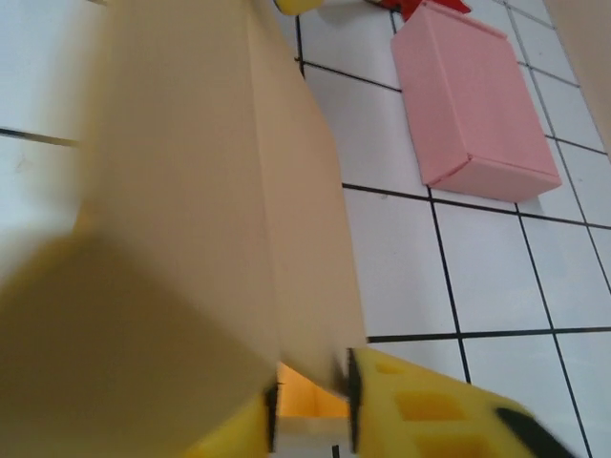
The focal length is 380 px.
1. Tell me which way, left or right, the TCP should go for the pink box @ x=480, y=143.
right
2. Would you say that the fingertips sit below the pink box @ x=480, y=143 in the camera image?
yes
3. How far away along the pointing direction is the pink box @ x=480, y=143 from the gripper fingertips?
~19.6 cm
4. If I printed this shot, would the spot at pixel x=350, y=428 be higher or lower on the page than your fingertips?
lower
